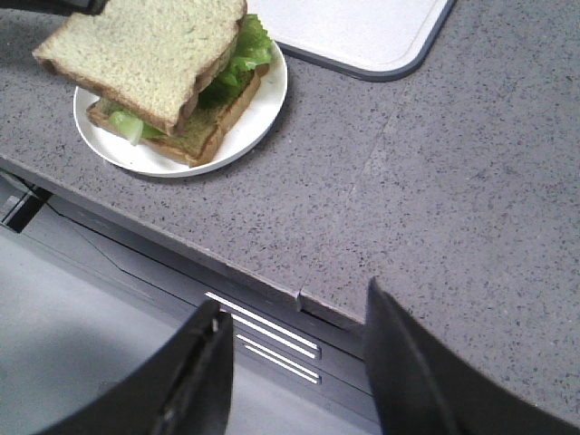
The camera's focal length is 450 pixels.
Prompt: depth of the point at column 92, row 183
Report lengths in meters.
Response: Approx. 0.363 meters

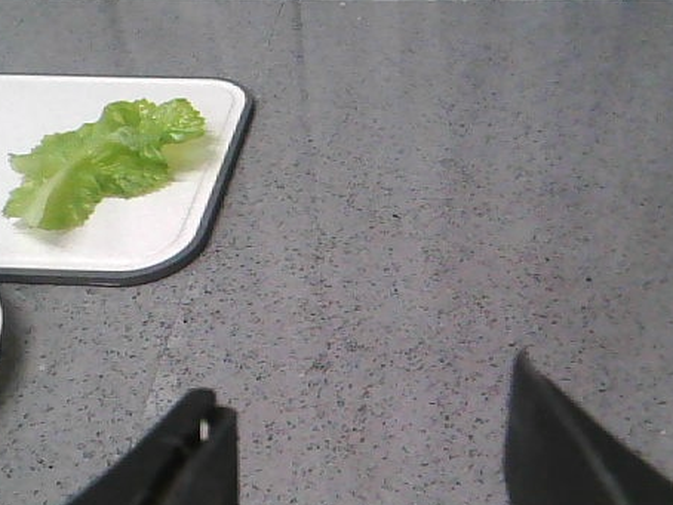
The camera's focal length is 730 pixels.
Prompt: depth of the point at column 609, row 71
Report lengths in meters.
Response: Approx. 0.611 meters

